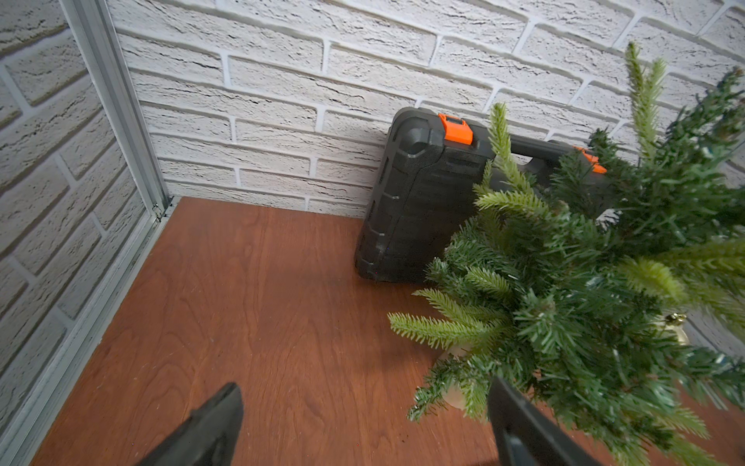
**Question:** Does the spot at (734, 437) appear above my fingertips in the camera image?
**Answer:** no

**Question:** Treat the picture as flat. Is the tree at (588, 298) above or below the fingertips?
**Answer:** above

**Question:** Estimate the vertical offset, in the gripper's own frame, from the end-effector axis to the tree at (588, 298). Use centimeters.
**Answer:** down 5.4

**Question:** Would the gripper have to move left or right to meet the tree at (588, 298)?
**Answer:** right

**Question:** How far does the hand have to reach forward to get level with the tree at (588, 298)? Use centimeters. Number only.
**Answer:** 11.6

